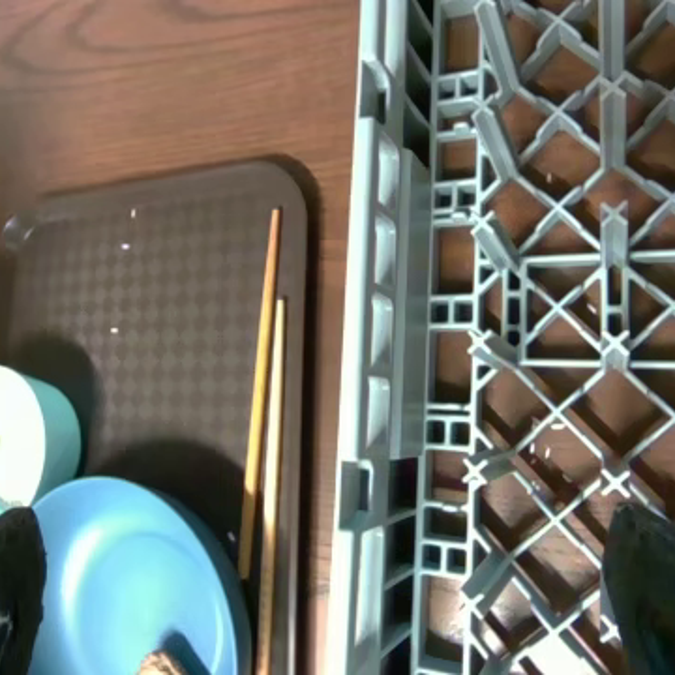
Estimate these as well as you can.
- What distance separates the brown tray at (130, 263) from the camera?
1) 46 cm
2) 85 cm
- 1) 46 cm
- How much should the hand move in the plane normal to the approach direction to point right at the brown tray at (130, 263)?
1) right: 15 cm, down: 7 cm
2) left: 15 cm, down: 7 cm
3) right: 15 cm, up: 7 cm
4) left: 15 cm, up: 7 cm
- 2) left: 15 cm, down: 7 cm
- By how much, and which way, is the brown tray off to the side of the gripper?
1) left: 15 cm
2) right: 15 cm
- 1) left: 15 cm
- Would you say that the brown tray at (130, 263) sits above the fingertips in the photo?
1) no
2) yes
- 2) yes
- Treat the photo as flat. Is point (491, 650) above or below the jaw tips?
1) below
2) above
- 1) below
